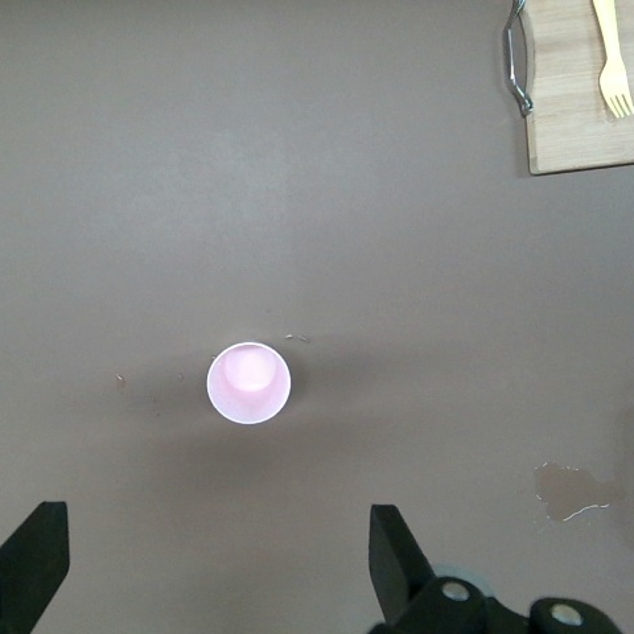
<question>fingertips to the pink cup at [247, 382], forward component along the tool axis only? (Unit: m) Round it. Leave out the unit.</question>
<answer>0.38</answer>
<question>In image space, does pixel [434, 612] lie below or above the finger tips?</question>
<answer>Below</answer>
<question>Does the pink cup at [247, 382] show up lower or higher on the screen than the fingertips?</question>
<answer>Higher</answer>
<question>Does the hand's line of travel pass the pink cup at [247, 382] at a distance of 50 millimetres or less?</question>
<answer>Yes</answer>
